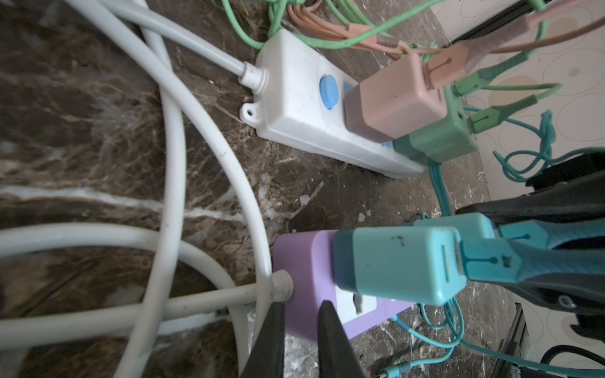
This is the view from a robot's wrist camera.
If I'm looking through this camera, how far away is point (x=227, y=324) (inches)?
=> 4.0 inches
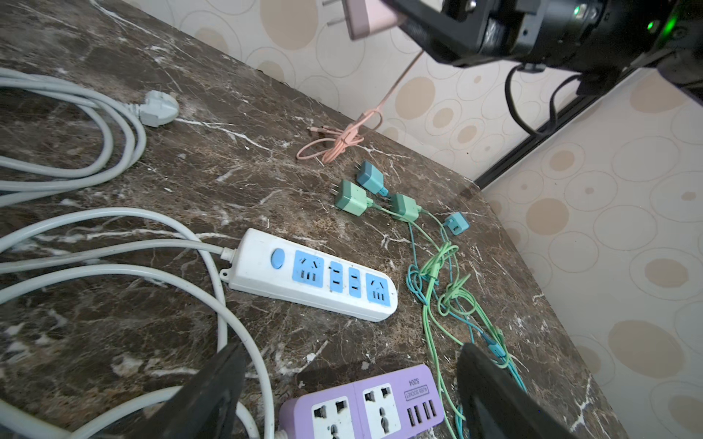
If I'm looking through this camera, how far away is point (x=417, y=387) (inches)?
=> 9.7 inches
